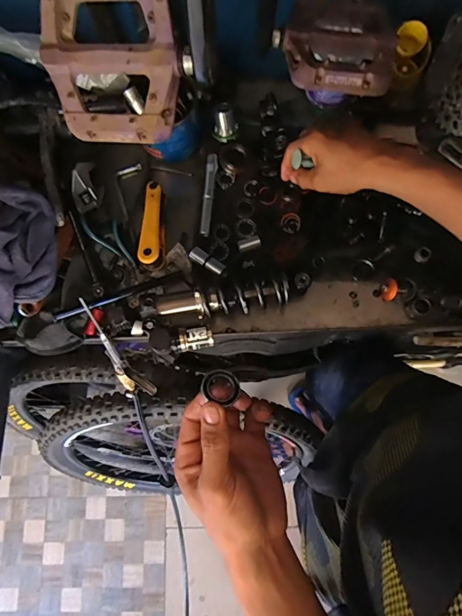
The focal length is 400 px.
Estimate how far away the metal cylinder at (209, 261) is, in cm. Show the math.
Edges: (190, 251), (223, 272)
Physical span across the line of sight: about 5.8 cm
Span in pixels = sqrt((223 - 190)^2 + (272 - 251)^2) = 39 px
Depth = focal length * physical span / span in pixels = 400 * 5.8 / 39 = 59.5 cm
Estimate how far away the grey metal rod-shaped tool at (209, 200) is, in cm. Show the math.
Edges: (213, 153), (204, 237)
Physical span across the line of sight: about 12.9 cm
Span in pixels = sqrt((213 - 204)^2 + (237 - 153)^2) = 84 px
Depth = focal length * physical span / span in pixels = 400 * 12.9 / 84 = 61.4 cm
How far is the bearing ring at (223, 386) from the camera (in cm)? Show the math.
Edges: (200, 388), (240, 389)
Physical span across the line of sight: about 3.3 cm
Span in pixels = sqrt((240 - 200)^2 + (389 - 388)^2) = 40 px
Depth = focal length * physical span / span in pixels = 400 * 3.3 / 40 = 33.0 cm
